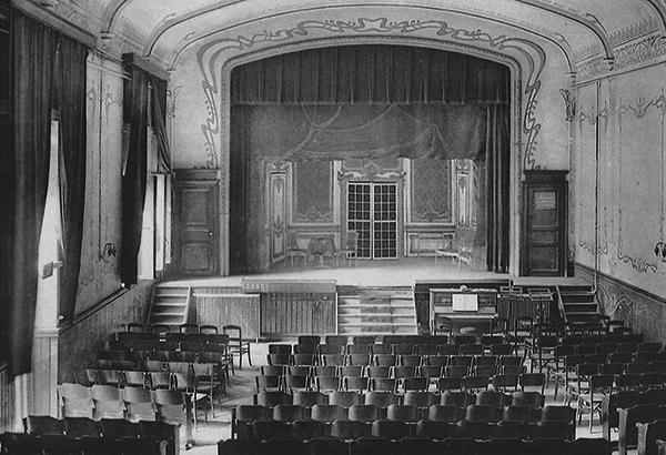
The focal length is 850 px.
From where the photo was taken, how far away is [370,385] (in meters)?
10.7

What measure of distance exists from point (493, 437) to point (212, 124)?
12950mm

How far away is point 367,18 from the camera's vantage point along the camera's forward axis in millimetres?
17438

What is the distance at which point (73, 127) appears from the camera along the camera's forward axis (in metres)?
11.5

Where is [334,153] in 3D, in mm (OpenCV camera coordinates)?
(39, -1744, 20031)

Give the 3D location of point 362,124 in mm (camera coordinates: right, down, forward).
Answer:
(691, -2411, 19906)

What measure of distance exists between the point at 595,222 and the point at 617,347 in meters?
5.38

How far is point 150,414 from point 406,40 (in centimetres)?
1194

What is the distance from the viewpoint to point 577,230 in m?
18.8

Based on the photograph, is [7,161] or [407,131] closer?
[7,161]

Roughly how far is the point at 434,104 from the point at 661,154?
6.99 meters

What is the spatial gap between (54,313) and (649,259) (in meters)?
9.51

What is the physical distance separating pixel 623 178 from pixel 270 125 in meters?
8.29

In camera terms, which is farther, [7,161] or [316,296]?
[316,296]

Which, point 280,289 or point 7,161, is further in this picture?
point 280,289

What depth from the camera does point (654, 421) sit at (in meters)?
8.35

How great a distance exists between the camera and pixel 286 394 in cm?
967

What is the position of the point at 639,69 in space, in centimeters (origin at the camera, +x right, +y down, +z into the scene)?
(530, -273, 1463)

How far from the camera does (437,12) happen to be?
1673 cm

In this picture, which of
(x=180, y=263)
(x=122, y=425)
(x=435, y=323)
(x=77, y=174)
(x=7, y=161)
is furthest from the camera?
(x=180, y=263)

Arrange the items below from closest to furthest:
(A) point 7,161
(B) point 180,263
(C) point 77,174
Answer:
1. (A) point 7,161
2. (C) point 77,174
3. (B) point 180,263

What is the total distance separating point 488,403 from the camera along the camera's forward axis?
9523 mm

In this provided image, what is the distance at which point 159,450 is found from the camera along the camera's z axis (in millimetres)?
7117
